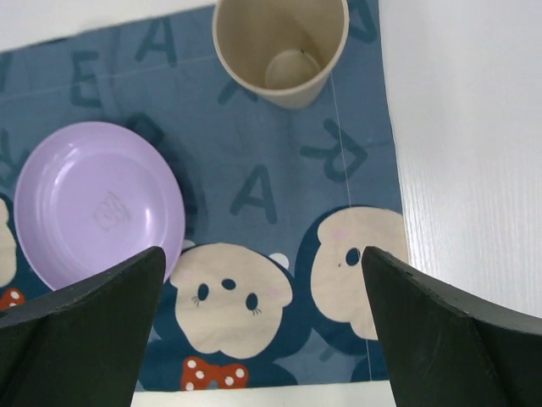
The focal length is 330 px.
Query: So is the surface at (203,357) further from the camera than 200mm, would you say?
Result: Yes.
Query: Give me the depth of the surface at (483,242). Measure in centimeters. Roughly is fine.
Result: 32
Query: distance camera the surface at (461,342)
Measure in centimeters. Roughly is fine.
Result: 8
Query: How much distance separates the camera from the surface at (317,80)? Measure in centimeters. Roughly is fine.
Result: 21
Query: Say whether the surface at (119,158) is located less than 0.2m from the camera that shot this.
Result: No.
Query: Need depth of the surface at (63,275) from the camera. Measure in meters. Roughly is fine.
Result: 0.37
